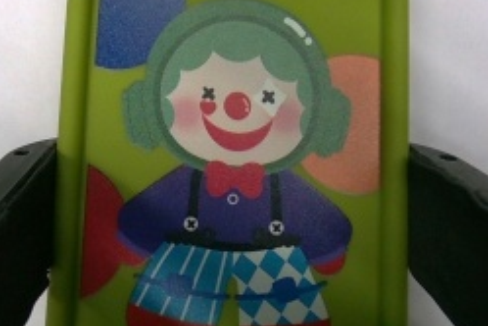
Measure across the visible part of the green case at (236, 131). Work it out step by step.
True span ~ 6.5 cm
Opposite edges: (59, 131), (406, 131)
Span in pixels = 406 - 59 = 347 px
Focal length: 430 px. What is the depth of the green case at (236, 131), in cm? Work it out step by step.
Distance from the camera = focal length * true span / span in pixels = 430 * 6.5 / 347 = 8.1 cm
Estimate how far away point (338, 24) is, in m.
0.08
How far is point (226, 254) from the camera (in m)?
0.08
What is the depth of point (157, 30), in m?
0.08
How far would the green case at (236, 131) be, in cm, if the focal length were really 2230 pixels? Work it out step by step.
Distance from the camera = focal length * true span / span in pixels = 2230 * 6.5 / 347 = 41.8 cm
